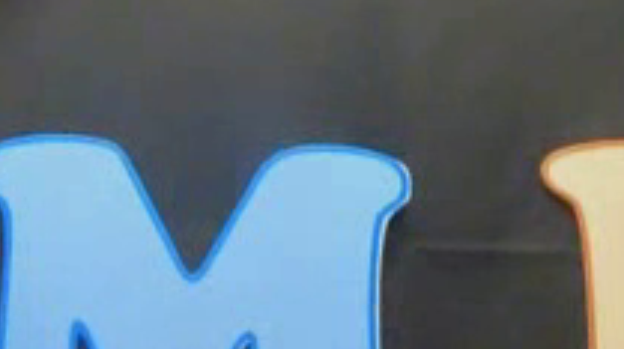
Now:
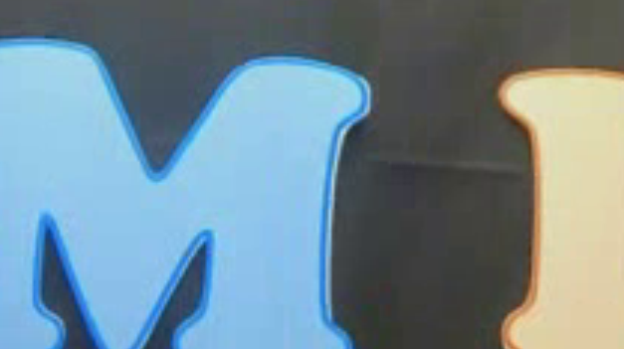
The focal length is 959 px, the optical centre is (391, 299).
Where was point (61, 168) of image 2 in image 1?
[90, 272]
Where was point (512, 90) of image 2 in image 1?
[553, 167]
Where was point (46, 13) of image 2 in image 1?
[64, 106]
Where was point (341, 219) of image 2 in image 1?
[388, 312]
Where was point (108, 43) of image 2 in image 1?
[132, 136]
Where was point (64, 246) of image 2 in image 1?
out of view
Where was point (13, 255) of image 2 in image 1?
out of view
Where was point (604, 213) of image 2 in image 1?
out of view
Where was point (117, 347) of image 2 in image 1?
out of view
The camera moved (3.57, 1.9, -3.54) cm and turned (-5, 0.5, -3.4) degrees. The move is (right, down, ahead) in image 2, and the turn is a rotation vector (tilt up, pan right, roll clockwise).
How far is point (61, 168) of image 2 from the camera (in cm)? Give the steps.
Same point in image 1: (90, 272)
Lens distortion: too large to triangulate
Depth by eye: about 73.3 cm
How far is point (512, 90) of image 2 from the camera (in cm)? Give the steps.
Same point in image 1: (553, 167)
Lens distortion: too large to triangulate
Depth by eye: about 83.3 cm
